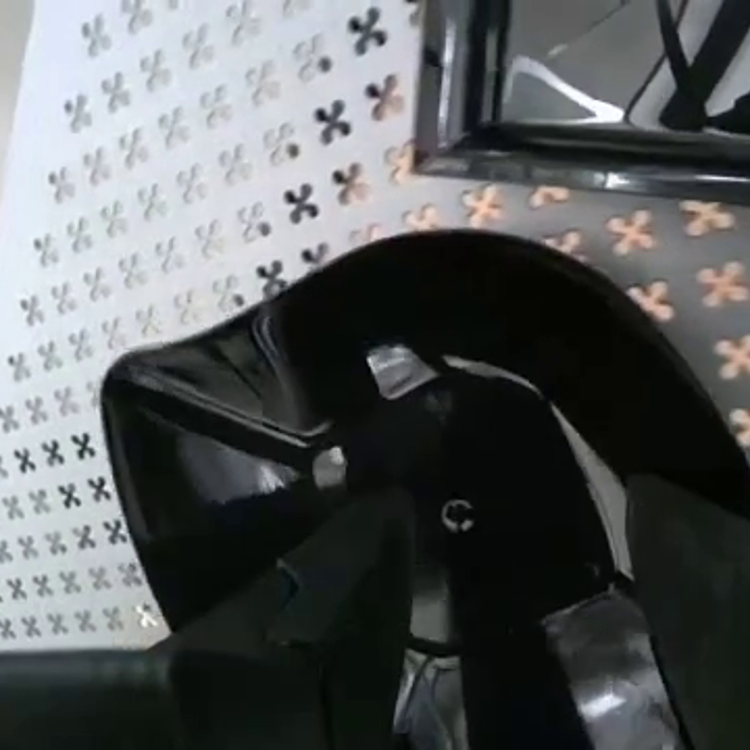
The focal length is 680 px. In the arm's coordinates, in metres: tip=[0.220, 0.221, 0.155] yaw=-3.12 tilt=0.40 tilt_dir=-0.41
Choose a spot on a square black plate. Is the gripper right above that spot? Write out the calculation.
Square black plate: pixel (655, 94)
Going straight down, the gripper lands at: (514, 498)
Error right in the image: about 0.019 m
Error up in the image: about 0.062 m
Image right, in the arm's axes = (cos(yaw), sin(yaw)) = (cos(-3.12), sin(-3.12)) = (-1.000, -0.022)
Image up, in the arm's axes = (-sin(yaw), cos(yaw)) = (0.022, -1.000)
Move = error right * image right + error up * image up = 0.019 * (-1.000, -0.022) + 0.062 * (0.022, -1.000) = (-0.018, -0.062) m
Goal = tip + move = (0.220, 0.221) + (-0.018, -0.062) = (0.202, 0.159) m
Length of the move = sqrt((-0.018)^2 + (-0.062)^2) = 0.065 m
Lined up (within 0.02 m)? 0.065 >= 0.02, so no
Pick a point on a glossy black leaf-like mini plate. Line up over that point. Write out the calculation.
Glossy black leaf-like mini plate: pixel (488, 303)
Going straight down, the gripper lands at: (514, 498)
Error right in the image: about -0.003 m
Error up in the image: about 0.032 m
Image right, in the arm's axes = (cos(yaw), sin(yaw)) = (cos(-3.12), sin(-3.12)) = (-1.000, -0.022)
Image up, in the arm's axes = (-sin(yaw), cos(yaw)) = (0.022, -1.000)
Move = error right * image right + error up * image up = -0.003 * (-1.000, -0.022) + 0.032 * (0.022, -1.000) = (0.004, -0.032) m
Goal = tip + move = (0.220, 0.221) + (0.004, -0.032) = (0.224, 0.189) m
Length of the move = sqrt(0.004^2 + (-0.032)^2) = 0.032 m
Lined up already (within 0.02 m)? 0.032 >= 0.02, so no
